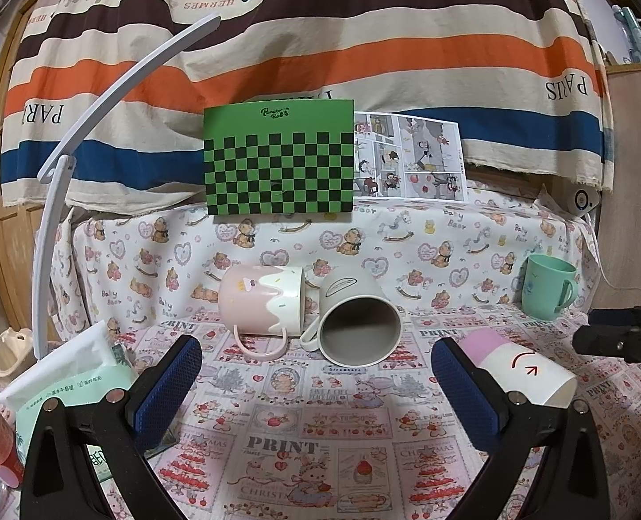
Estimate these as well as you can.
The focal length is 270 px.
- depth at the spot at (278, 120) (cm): 26.9
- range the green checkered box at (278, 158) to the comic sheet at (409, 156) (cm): 24.2
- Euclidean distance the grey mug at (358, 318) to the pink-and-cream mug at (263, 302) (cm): 11.9
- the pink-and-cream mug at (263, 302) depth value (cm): 28.0
